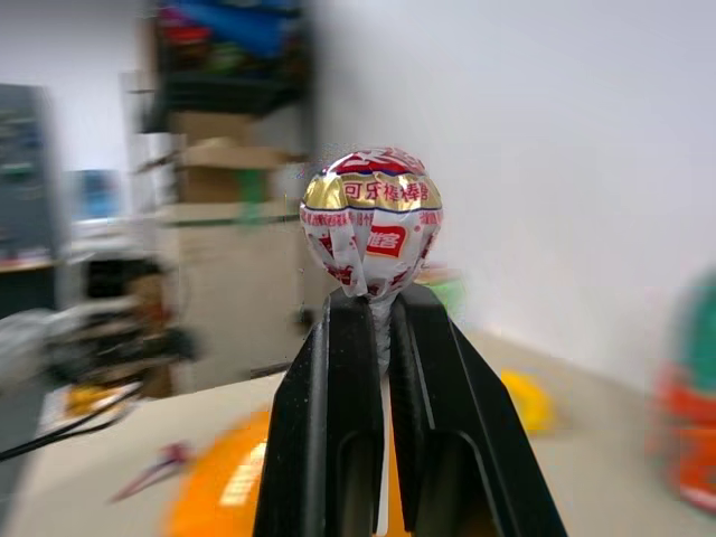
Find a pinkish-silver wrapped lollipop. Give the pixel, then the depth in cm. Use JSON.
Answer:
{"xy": [374, 229], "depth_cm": 7.8}

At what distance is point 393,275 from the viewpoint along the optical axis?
80 millimetres

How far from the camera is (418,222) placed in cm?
7.9

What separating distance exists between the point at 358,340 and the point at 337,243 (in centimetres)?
1.9

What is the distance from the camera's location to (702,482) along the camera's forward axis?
410mm

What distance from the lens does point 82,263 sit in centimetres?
34.3

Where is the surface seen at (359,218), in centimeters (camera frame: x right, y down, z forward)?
(0.2, -0.9, 7.8)

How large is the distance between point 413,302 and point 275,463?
0.04m

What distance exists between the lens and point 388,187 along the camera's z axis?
0.08 meters

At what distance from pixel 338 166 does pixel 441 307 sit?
0.03 meters

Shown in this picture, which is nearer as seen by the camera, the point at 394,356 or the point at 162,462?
the point at 394,356

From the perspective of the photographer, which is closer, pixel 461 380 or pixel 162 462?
pixel 461 380

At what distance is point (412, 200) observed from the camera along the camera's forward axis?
80mm

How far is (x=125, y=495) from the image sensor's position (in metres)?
0.46

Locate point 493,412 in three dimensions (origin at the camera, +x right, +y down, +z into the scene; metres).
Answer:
(0.020, 0.020, 0.062)

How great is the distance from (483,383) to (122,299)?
35.2 cm

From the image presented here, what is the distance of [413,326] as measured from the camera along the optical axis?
0.238 ft
